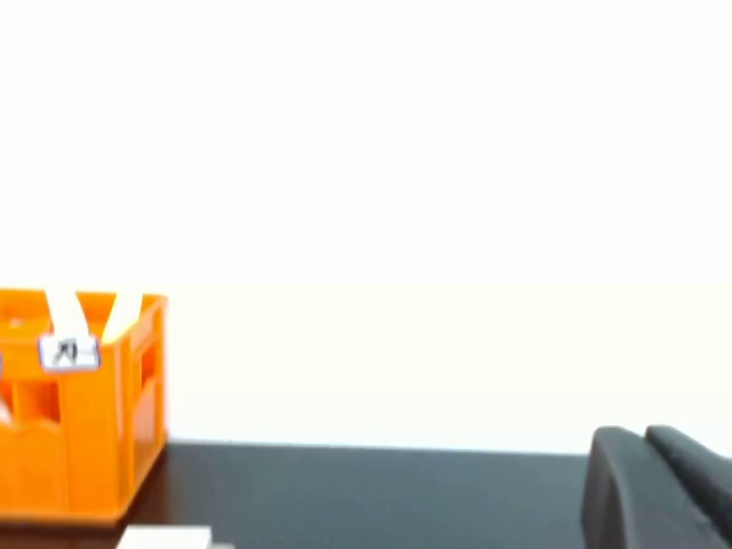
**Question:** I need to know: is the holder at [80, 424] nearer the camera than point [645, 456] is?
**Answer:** no

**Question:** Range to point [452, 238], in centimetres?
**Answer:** Close to 58.9 cm.

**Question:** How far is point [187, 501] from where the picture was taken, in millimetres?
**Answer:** Point [187, 501] sits about 528 mm away.

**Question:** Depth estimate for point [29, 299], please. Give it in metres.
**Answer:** It's about 0.584 m away.

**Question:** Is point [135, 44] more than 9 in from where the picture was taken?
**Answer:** yes

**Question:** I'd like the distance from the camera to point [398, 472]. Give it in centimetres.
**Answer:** About 58.8 cm.

